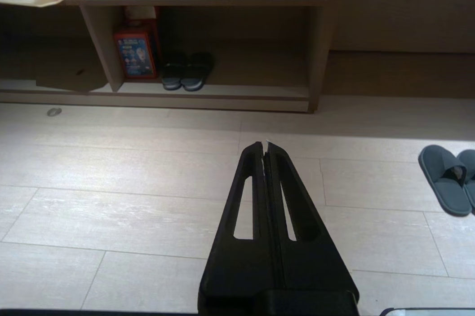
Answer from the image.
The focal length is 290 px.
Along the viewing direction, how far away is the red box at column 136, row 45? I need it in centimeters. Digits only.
115.6
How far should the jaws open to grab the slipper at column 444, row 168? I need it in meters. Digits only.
0.112
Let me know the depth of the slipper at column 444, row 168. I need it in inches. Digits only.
35.9
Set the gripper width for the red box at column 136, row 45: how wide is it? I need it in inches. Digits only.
6.0
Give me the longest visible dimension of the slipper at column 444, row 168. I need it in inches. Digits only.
10.0
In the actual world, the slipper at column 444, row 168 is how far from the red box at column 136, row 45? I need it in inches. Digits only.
46.7
